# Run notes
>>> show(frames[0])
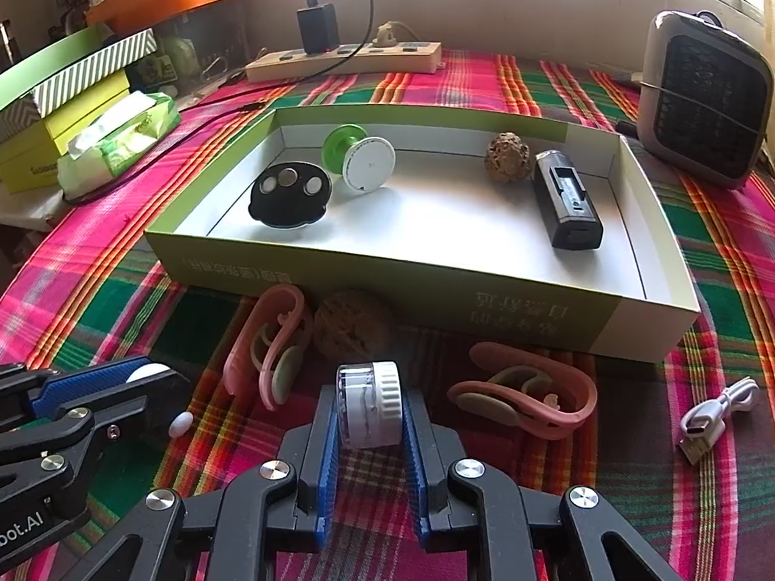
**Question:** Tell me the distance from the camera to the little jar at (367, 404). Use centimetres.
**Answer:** about 10.6 centimetres

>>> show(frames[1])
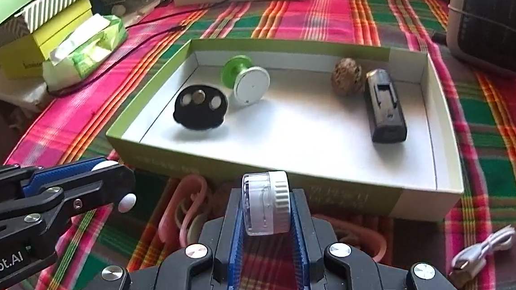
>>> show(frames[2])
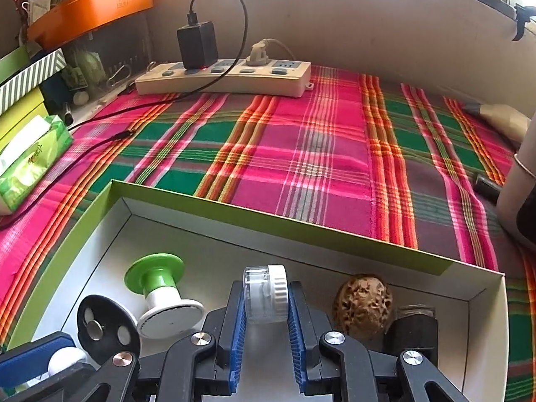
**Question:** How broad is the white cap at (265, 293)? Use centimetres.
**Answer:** about 1.9 centimetres

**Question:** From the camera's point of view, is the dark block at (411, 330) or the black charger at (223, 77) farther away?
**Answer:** the black charger

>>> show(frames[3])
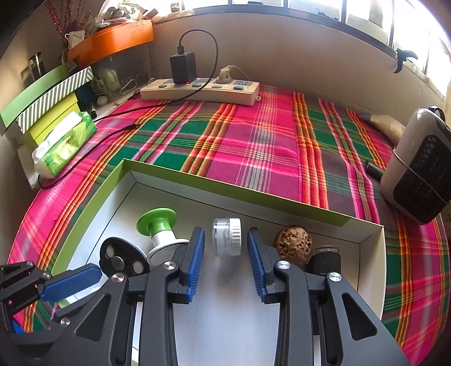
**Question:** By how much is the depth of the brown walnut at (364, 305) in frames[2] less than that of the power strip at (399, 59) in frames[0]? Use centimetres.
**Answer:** 27.0 centimetres

